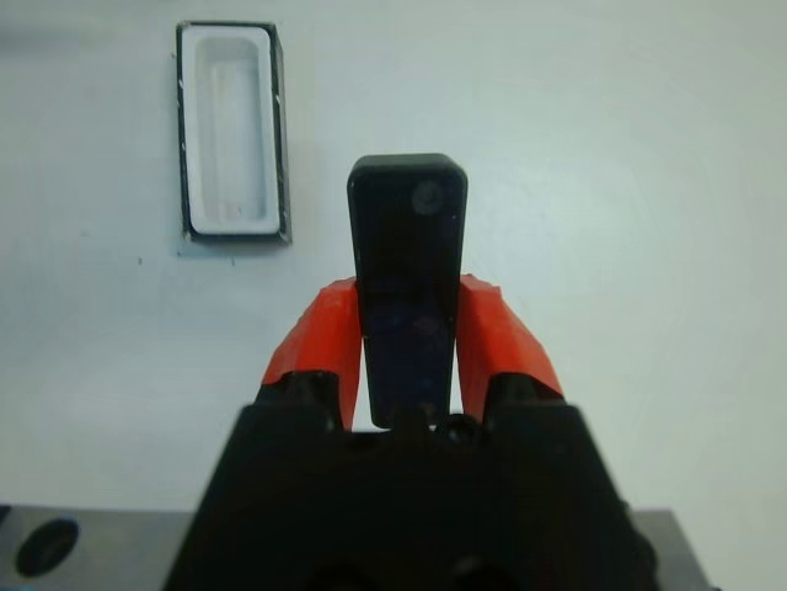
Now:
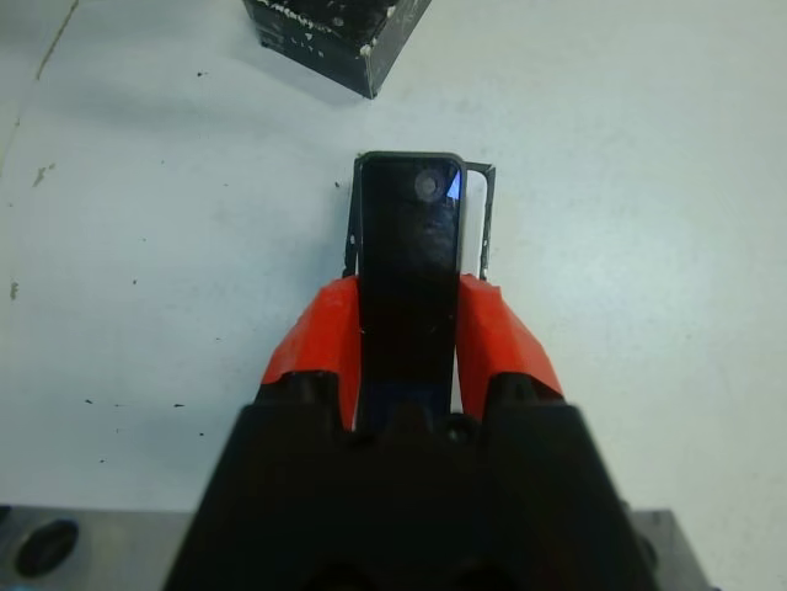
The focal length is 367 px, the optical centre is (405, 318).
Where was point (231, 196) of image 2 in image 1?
[102, 78]
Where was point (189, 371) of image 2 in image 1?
[95, 211]
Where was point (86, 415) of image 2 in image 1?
[24, 254]
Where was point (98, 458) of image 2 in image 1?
[40, 283]
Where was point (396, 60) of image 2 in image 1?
out of view
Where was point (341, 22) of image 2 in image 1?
out of view
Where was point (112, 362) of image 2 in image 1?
[36, 213]
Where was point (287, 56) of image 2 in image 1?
out of view
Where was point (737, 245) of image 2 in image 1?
[482, 82]
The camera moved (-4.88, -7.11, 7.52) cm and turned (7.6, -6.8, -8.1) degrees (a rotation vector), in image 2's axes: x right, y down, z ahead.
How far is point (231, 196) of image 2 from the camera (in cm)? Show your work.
Same point in image 1: (102, 78)
Lens distortion: too large to triangulate
Estimated depth ≈ 14.8 cm
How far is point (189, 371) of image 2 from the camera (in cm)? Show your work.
Same point in image 1: (95, 211)
Lens distortion: small
Corrected for the turn = (95, 211) rotated by (-7.6, 6.8, 8.1) degrees = (184, 234)
Disparity in y = 234 − 371 = -137 px
Pixels from centre = 234 − 318 = -84 px
Depth = (focal length × move down − pixels from centre × move ahead) / disparity = (367 × (-7.11) − (-84) × 7.52) / (-137) = (-2609.37 − (-631.68)) / (-137) = -1977.69 / (-137) = 14.4 cm
